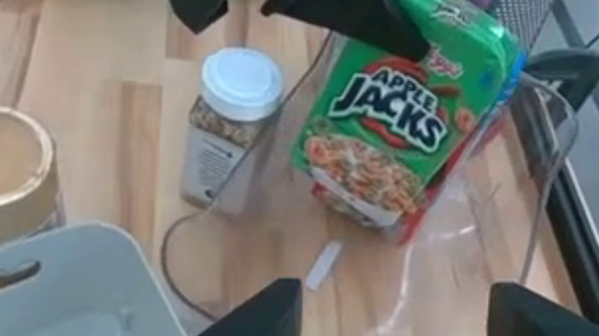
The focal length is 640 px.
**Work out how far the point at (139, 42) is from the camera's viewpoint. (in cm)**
50.6 centimetres

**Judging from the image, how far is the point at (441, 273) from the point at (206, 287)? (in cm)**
16.0 centimetres

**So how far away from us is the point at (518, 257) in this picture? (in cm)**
45.6 centimetres

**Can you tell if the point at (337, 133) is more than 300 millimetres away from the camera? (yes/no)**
yes

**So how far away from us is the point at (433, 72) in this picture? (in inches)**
12.5 inches

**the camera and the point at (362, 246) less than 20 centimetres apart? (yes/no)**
no

